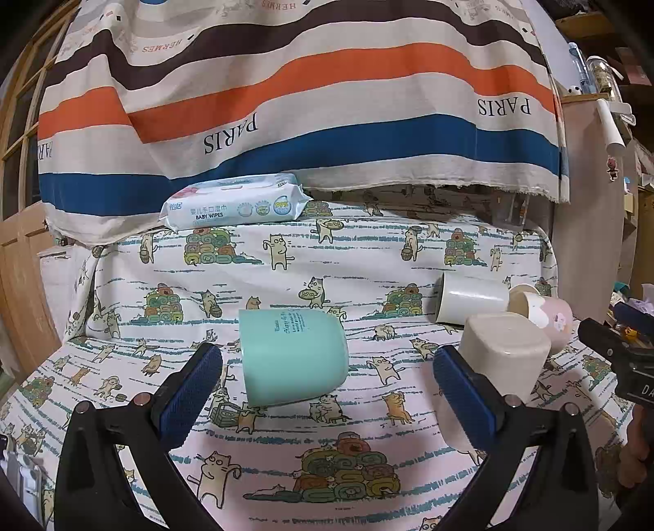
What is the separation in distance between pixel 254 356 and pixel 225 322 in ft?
0.682

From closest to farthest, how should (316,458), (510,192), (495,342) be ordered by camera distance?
1. (495,342)
2. (316,458)
3. (510,192)

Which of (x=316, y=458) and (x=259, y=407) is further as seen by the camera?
(x=259, y=407)

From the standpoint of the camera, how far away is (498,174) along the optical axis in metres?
0.366

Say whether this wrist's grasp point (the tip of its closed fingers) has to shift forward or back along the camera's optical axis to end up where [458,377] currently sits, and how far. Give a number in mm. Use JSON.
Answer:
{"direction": "back", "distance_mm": 48}

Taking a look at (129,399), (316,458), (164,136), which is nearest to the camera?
(316,458)

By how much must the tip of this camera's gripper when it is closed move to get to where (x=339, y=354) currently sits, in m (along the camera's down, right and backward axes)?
(0.034, 0.012, -0.073)

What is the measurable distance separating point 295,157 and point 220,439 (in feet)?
1.293

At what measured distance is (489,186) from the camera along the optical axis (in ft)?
1.279

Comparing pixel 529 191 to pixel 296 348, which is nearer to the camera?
pixel 296 348

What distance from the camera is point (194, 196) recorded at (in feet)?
0.987

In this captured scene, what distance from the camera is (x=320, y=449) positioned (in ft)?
0.535

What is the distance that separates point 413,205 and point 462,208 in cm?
14.0

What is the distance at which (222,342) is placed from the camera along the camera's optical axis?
313 millimetres

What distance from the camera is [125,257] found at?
11.74 inches

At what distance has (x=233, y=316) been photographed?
0.360 meters

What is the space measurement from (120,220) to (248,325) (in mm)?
299

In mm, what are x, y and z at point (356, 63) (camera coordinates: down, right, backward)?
(-334, 49, -294)

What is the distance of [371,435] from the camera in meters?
0.177

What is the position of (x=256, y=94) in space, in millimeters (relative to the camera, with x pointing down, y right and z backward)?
(-303, -117, -336)

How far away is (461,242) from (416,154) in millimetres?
164

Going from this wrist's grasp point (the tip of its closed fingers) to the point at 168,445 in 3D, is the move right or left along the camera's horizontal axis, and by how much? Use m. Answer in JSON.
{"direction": "left", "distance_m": 0.050}

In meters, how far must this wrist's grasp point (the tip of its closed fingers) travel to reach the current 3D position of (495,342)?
0.111

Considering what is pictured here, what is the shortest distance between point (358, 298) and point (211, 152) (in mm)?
355

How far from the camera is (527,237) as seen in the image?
16.10 inches

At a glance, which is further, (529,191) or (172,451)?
(529,191)

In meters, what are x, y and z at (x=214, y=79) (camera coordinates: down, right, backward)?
(-0.314, -0.180, -0.286)
